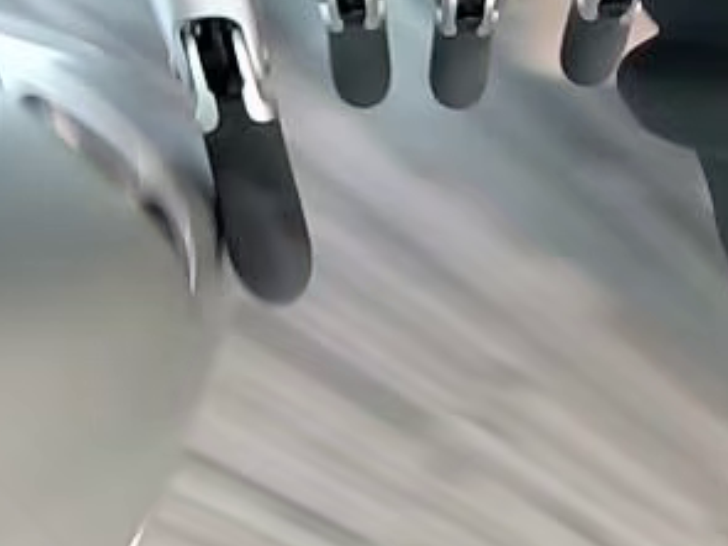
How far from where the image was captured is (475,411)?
2.230 ft

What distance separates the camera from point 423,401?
670 mm

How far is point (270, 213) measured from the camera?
20.0 cm

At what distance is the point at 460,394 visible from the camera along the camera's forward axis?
26.37 inches

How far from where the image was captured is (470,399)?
2.209 feet

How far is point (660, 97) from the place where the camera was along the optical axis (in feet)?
0.231

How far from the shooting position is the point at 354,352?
2.109 ft
